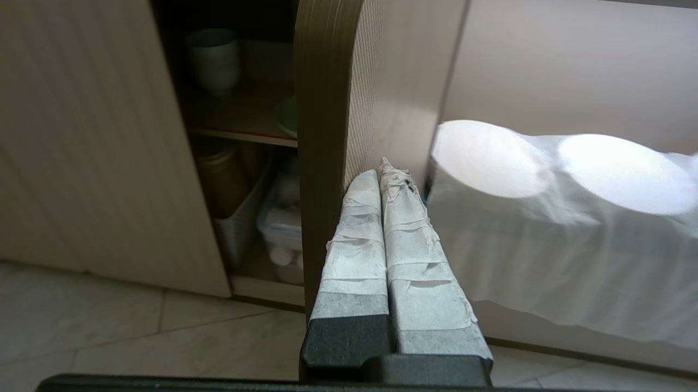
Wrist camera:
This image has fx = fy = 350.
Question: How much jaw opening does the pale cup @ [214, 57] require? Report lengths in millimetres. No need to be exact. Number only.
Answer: 103

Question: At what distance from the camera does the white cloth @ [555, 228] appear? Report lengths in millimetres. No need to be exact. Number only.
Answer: 635

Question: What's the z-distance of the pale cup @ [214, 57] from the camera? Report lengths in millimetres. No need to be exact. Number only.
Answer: 741

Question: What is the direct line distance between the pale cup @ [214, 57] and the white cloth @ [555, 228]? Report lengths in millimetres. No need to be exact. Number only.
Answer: 763

